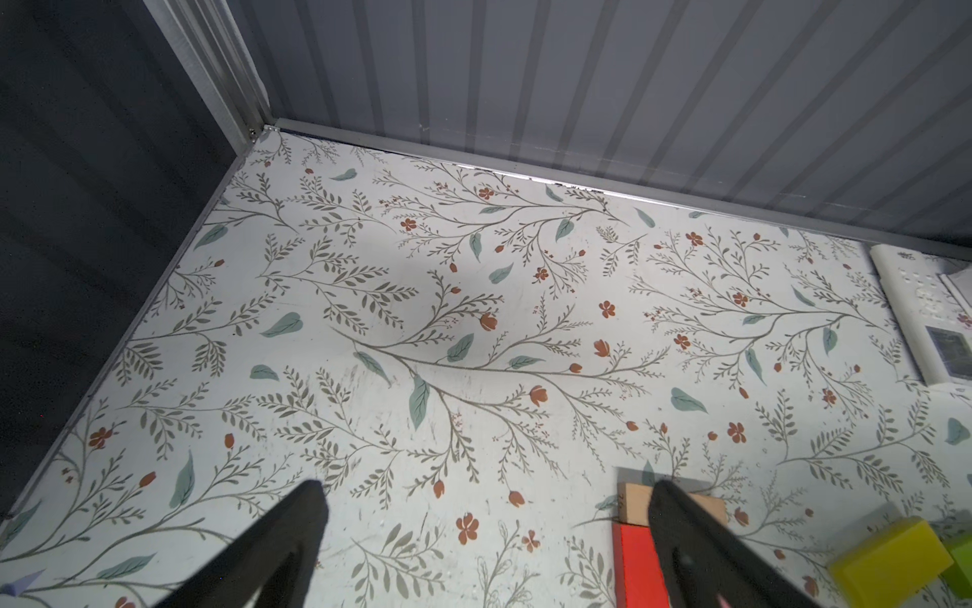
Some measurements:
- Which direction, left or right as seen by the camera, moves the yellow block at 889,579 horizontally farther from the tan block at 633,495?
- right
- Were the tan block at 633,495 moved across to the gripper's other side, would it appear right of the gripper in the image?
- no
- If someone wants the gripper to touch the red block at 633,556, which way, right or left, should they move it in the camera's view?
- right
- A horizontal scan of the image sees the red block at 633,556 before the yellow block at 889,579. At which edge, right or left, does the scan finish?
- right
